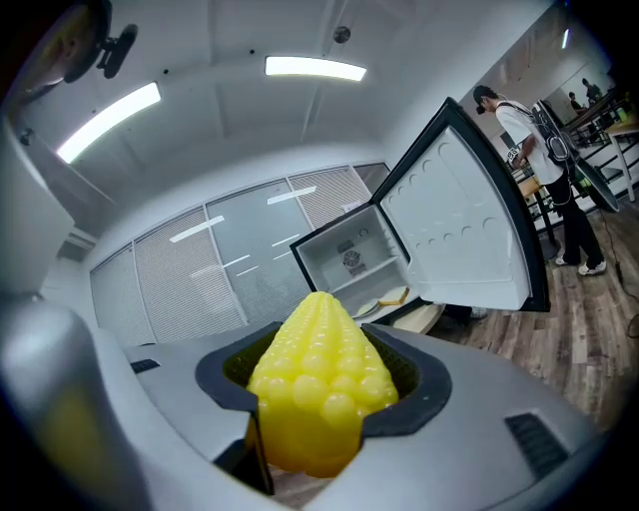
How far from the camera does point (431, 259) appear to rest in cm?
39.7

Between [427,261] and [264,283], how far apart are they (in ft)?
4.697

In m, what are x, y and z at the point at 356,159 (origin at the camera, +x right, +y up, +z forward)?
(0.628, 1.626, 2.346)

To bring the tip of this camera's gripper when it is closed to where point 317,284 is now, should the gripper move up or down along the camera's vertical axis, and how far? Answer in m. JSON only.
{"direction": "down", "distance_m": 0.080}

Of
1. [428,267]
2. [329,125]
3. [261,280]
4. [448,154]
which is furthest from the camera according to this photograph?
[329,125]

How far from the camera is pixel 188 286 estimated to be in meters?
1.256

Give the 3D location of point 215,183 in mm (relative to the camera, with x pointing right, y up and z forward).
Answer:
(-1358, 892, 1607)

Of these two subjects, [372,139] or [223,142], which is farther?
[372,139]

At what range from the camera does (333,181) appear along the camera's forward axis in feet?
6.875

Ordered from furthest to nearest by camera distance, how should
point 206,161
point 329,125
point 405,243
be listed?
point 329,125 > point 206,161 > point 405,243

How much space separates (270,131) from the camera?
204.8 centimetres

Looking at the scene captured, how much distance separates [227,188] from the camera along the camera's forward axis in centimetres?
163.2

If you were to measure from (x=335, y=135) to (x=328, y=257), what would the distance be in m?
2.748

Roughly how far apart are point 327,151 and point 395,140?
1.271 metres

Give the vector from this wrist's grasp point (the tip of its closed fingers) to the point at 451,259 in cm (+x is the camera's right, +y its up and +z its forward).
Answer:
(35.3, 3.3, 21.8)

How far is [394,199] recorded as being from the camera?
17.26 inches

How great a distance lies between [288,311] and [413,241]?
53.52 inches

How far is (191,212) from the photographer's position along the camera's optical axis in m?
1.450

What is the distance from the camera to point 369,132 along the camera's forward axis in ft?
8.351

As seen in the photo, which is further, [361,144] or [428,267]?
[361,144]

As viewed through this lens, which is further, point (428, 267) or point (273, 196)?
point (273, 196)

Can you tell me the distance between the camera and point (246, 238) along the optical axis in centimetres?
155.0

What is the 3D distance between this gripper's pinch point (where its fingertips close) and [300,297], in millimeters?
1495

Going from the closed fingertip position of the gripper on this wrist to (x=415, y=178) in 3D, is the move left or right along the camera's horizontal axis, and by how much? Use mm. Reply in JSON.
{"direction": "right", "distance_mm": 251}

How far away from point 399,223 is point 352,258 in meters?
0.347

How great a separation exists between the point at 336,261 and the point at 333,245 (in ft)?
0.302

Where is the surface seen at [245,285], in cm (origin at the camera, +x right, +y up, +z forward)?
(-77.0, -34.1, 142.0)
